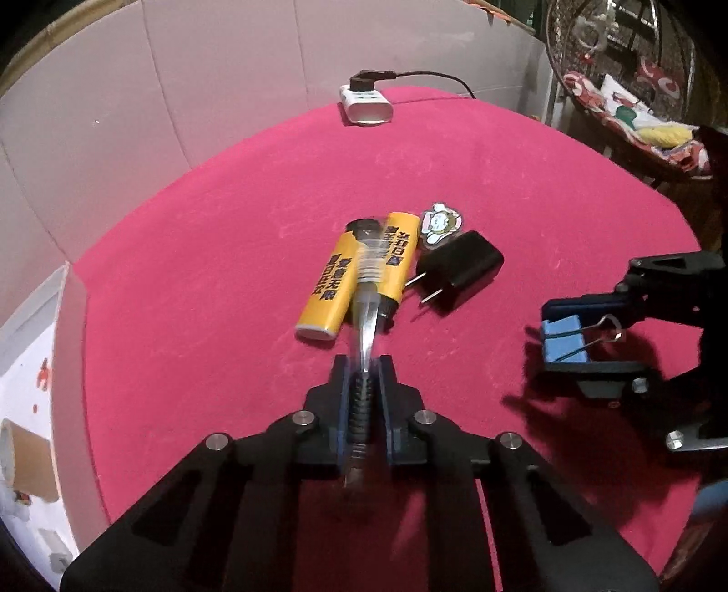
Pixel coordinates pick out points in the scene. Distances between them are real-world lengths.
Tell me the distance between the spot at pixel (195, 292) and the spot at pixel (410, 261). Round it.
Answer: 14 centimeters
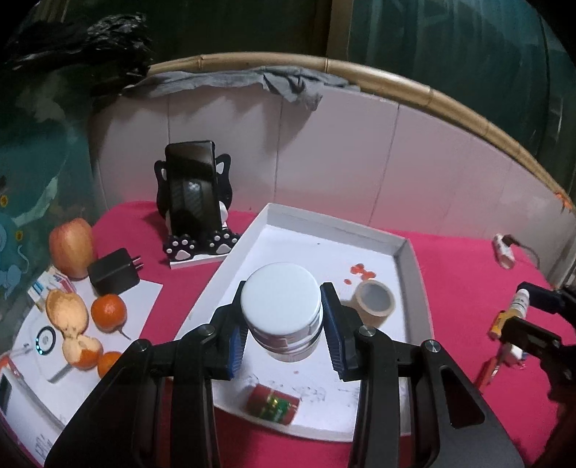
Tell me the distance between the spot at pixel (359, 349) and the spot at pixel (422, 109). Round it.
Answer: 45 centimeters
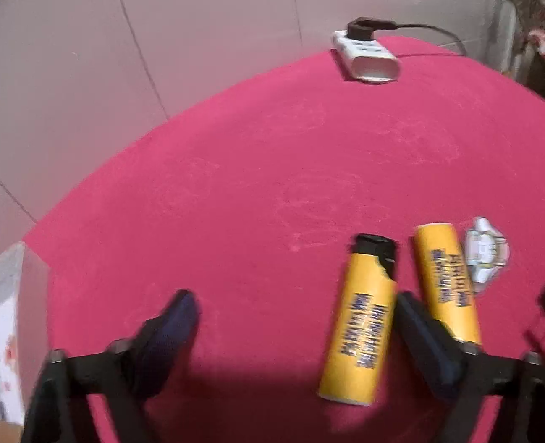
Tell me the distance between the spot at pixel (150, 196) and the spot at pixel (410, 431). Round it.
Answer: 21 centimeters
